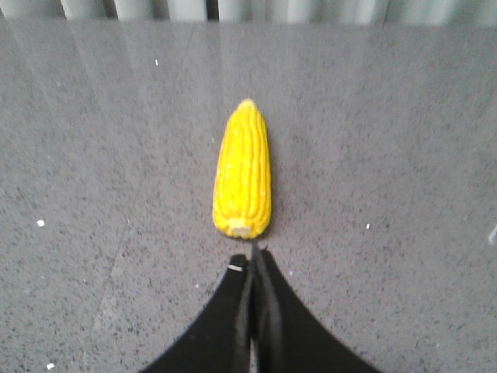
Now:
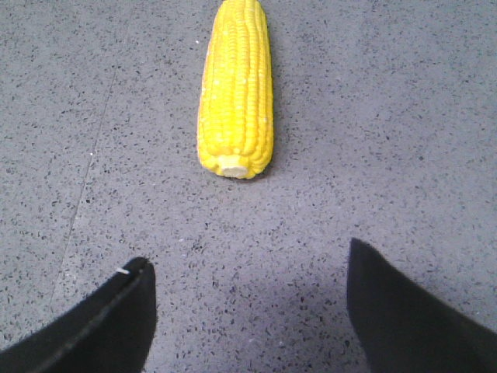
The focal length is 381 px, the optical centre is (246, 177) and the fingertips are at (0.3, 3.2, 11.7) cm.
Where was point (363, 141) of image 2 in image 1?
[341, 212]
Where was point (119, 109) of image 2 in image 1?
[151, 187]
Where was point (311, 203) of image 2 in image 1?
[301, 259]
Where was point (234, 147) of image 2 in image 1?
[242, 211]
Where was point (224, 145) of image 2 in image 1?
[234, 210]
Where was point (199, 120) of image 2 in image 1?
[214, 192]
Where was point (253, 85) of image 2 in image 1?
[256, 168]
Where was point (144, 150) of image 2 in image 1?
[169, 217]
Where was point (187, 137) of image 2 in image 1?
[203, 208]
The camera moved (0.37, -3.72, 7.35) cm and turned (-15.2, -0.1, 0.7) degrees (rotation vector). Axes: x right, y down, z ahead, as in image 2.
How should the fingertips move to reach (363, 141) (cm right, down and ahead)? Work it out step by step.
Match in image 1: (341, 212)
Lens distortion: small
Without the rotation = (341, 212) rotated by (15.2, 0.1, -0.7) degrees = (343, 109)
Shift in y = 109 - 141 = -32 px
Pixels from centre = 109 - 177 = -68 px
Depth = (focal length * move down - pixels from centre * move ahead) / shift = (381 * (-3.72) - (-68) * 7.35) / (-32) = (-1417.32 - (-499.8)) / (-32) = -917.52 / (-32) = 28.7 cm
Right of the camera = (x - centre x) * depth / focal length = (363 - 246) * 28.7 / 381 = 8.8 cm
Down from the camera = (y - centre y) * depth / focal length = (141 - 177) * 28.7 / 381 = -2.7 cm
Offset = (right, down, depth) - fingertips = (8.8, -2.7, 28.7) - (0.3, 3.2, 11.7) = (8.5, -5.9, 17.0) cm
Is that point where the fingertips would close? no
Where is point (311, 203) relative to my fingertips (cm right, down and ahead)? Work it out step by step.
Match in image 1: (301, 259)
Lens distortion: small
Without the rotation = (301, 259) rotated by (15.2, 0.1, -0.7) degrees = (301, 156)
Shift in y = 156 - 203 = -47 px
Pixels from centre = 156 - 177 = -21 px
Depth = (focal length * move down - pixels from centre * move ahead) / shift = (381 * (-3.72) - (-21) * 7.35) / (-47) = (-1417.32 - (-154.35)) / (-47) = -1262.97 / (-47) = 26.9 cm
Right of the camera = (x - centre x) * depth / focal length = (311 - 246) * 26.9 / 381 = 4.6 cm
Down from the camera = (y - centre y) * depth / focal length = (203 - 177) * 26.9 / 381 = 1.8 cm
Offset = (right, down, depth) - fingertips = (4.6, 1.8, 26.9) - (0.3, 3.2, 11.7) = (4.3, -1.4, 15.2) cm
Is that point where the fingertips would close? no
